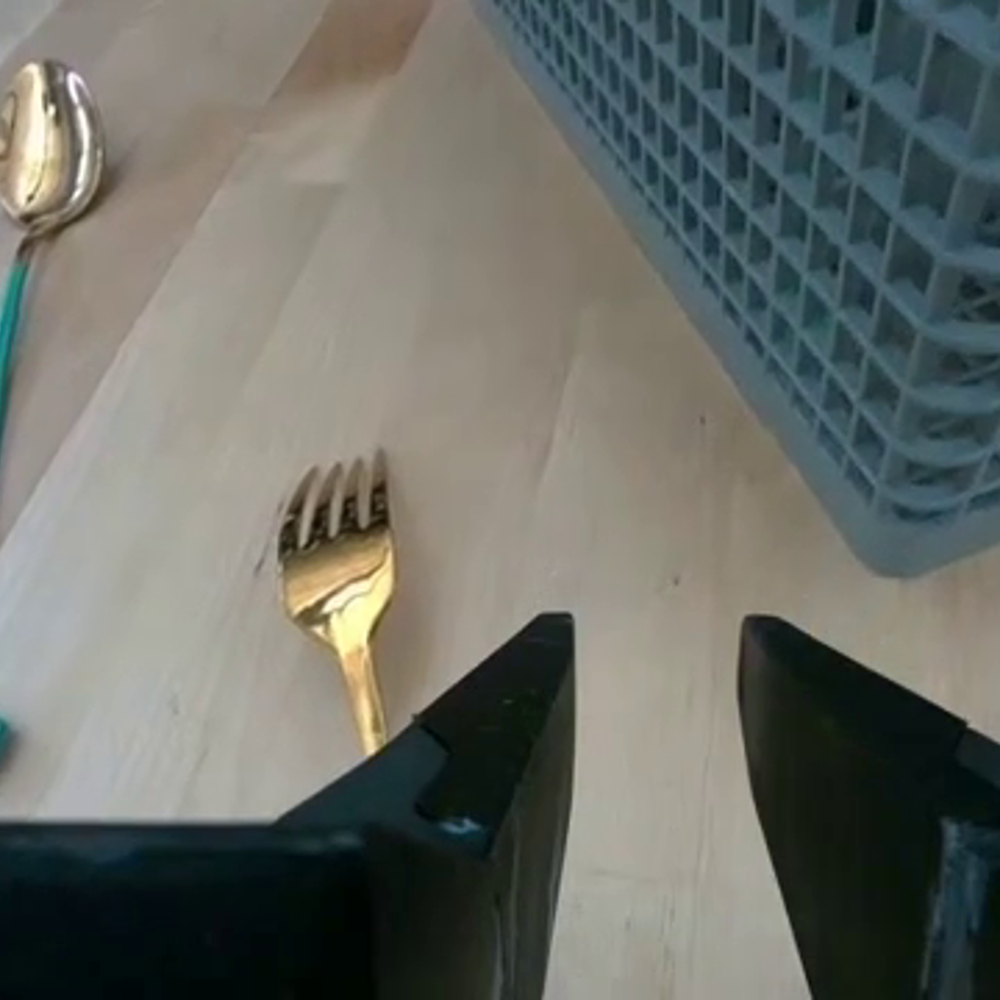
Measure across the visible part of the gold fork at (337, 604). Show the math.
Physical size ≈ 2.3 cm
Opposite edges: (284, 604), (387, 604)
Apparent size = 387 - 284 = 103 px
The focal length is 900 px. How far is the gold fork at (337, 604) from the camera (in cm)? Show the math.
Distance = focal length * physical size / apparent size = 900 * 2.3 / 103 = 20.1 cm
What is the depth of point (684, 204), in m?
0.223
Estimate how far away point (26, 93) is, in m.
0.318
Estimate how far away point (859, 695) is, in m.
0.080
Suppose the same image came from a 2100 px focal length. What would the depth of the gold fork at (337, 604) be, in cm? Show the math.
Distance = focal length * physical size / apparent size = 2100 * 2.3 / 103 = 46.9 cm
